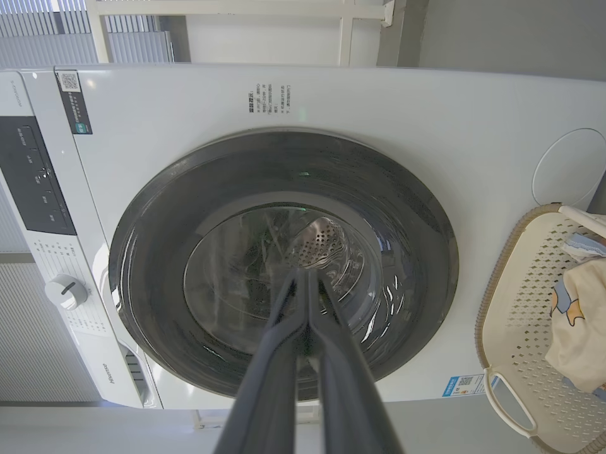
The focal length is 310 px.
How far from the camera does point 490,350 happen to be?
482 mm

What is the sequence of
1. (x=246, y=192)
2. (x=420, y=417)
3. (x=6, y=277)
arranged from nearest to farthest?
(x=246, y=192)
(x=420, y=417)
(x=6, y=277)

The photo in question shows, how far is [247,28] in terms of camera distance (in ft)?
3.32

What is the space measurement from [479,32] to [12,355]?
92.44 inches

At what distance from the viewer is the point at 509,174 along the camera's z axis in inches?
15.12

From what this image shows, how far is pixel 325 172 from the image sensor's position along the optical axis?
333 mm

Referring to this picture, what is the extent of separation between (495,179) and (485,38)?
0.47 metres

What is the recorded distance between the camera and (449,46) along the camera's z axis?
0.81m

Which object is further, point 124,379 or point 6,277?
point 6,277

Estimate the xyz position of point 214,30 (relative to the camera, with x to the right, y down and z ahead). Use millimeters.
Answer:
(-294, -652, 1011)

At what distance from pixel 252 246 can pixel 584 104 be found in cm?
44.6

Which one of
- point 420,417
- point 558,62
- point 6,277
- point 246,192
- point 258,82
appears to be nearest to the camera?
point 258,82

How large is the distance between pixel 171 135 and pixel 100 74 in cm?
8.7

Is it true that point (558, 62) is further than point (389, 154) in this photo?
Yes

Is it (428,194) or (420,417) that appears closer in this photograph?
(428,194)

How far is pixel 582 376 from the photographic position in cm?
36.1

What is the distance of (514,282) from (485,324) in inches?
3.24

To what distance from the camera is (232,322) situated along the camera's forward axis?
507 mm

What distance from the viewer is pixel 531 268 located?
0.44 m

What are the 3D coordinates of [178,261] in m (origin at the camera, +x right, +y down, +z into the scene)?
(-0.163, 0.045, 0.405)

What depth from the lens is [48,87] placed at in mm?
306

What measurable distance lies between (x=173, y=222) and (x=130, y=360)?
314mm

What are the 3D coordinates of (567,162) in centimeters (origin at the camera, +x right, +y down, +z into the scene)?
(32.9, -8.0, 38.3)
